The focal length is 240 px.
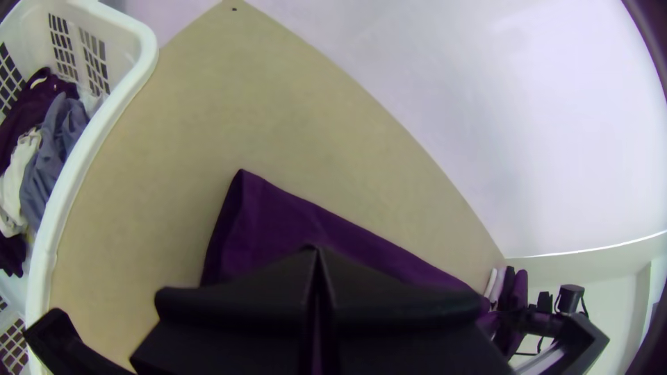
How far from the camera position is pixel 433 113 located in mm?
453

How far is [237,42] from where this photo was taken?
223 millimetres

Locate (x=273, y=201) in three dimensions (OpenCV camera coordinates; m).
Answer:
(-0.039, 0.009, 0.214)

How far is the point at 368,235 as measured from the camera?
0.856ft

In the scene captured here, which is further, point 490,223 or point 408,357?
point 490,223

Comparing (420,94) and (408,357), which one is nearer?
(408,357)

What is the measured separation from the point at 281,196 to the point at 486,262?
0.646 metres

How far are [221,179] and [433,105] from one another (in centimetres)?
43.7

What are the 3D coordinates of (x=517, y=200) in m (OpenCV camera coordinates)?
(0.641, 0.027, 0.567)

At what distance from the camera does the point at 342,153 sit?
281 mm

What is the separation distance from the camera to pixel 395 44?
1.137 ft

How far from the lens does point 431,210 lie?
37.7cm

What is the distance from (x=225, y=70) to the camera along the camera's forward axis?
21.2cm

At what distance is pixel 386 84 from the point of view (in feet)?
1.430

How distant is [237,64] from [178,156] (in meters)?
0.118

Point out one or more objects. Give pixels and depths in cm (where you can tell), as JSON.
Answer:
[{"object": "white laundry basket", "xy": [66, 180]}, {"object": "shirt", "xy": [278, 208], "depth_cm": 21.5}]

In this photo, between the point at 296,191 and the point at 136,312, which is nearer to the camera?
the point at 136,312

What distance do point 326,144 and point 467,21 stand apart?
1.021ft
